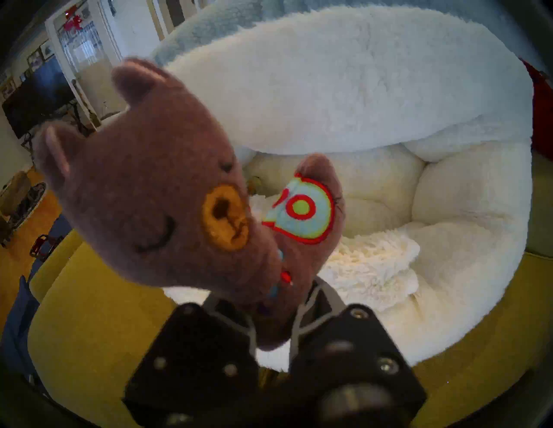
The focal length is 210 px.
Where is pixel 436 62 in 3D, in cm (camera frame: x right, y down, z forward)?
(11.8, -10.7, 12.1)

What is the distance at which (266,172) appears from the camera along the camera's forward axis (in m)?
0.34

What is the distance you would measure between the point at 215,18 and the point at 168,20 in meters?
1.57

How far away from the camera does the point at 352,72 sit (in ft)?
0.44

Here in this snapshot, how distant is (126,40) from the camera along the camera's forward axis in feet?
7.07

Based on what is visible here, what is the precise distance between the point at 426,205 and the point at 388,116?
0.565 ft

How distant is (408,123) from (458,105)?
0.05m

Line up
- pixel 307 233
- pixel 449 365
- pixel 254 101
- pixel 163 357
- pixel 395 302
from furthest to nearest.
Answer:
1. pixel 449 365
2. pixel 395 302
3. pixel 254 101
4. pixel 307 233
5. pixel 163 357

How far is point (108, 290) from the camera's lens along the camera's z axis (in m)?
0.37

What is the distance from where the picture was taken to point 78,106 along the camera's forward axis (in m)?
2.69

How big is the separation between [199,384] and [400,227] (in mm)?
325

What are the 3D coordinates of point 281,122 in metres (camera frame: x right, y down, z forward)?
(0.007, -0.074, 0.172)

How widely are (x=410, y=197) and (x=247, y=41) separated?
304mm

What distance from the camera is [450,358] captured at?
0.725 feet

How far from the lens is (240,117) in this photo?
17.0 centimetres

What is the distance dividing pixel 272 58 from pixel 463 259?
0.24 meters

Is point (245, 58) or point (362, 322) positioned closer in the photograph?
point (362, 322)

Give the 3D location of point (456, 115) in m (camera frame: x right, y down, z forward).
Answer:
(0.173, -0.090, 0.166)

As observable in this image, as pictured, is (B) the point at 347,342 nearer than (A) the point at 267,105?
Yes

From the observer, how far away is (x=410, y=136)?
0.648 ft

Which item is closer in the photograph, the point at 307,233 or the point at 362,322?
the point at 362,322

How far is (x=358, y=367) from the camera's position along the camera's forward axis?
52 mm

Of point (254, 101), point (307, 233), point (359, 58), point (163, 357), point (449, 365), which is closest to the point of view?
point (163, 357)
